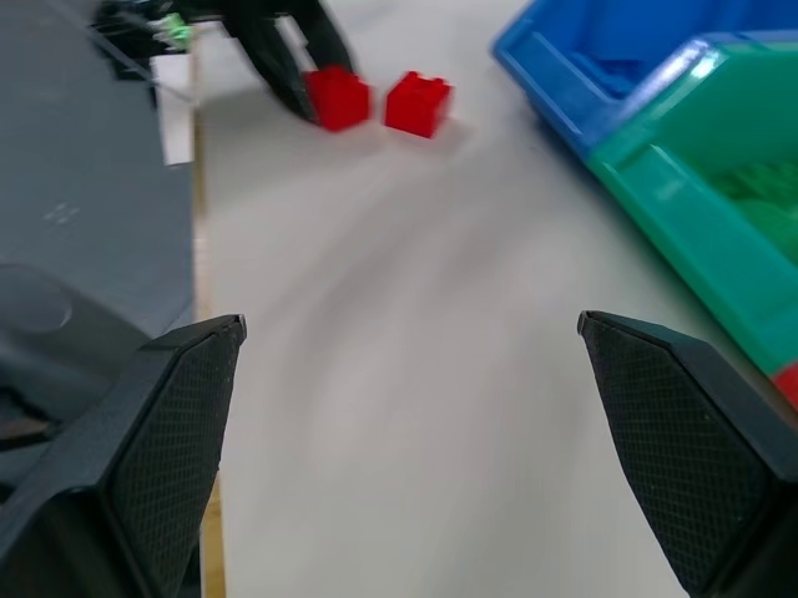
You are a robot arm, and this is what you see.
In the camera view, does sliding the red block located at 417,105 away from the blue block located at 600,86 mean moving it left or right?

left

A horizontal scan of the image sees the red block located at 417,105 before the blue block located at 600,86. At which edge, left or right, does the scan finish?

right

